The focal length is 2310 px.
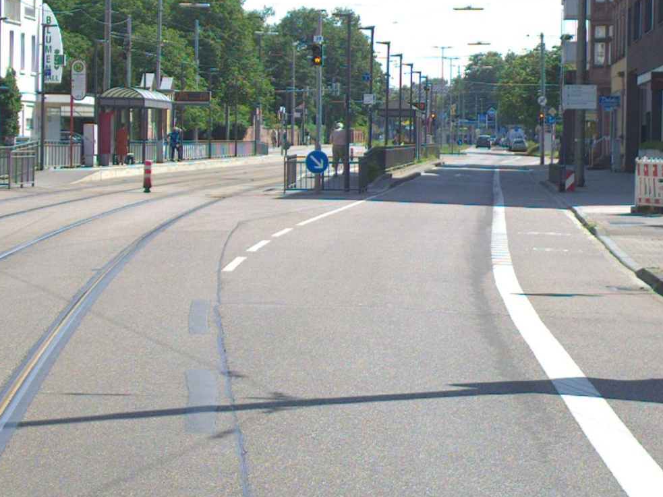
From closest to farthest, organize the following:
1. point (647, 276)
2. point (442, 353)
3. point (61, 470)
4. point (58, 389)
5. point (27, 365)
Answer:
1. point (61, 470)
2. point (58, 389)
3. point (27, 365)
4. point (442, 353)
5. point (647, 276)

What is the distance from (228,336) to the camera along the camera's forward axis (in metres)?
17.5

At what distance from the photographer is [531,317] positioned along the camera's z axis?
20.3 metres

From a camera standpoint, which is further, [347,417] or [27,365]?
[27,365]

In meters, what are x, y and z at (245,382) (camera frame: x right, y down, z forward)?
(-0.53, 0.82, 14.34)

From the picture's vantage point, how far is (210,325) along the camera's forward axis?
59.8 feet

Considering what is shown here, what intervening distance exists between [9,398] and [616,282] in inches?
555

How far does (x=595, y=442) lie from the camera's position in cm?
1202

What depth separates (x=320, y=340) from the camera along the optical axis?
56.1 feet

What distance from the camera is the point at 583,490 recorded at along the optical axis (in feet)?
33.6

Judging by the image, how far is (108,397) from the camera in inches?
526

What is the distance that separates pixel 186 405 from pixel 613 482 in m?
3.22

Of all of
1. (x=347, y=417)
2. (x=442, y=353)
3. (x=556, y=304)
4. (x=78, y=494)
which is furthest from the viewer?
(x=556, y=304)

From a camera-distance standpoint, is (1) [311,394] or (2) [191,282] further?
(2) [191,282]

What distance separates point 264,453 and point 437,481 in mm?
1148

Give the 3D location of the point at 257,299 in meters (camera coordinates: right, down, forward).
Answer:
(-0.68, 0.47, 21.41)

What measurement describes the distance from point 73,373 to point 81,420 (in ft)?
7.87

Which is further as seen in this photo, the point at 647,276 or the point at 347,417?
the point at 647,276

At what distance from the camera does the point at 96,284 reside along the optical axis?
22.8m

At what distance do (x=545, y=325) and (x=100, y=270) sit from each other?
7.14 meters

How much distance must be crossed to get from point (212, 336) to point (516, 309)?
4543 millimetres

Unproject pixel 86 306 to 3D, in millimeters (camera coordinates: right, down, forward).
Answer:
(-2137, 499, 20189)

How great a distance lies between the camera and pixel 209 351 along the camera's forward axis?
16321 millimetres
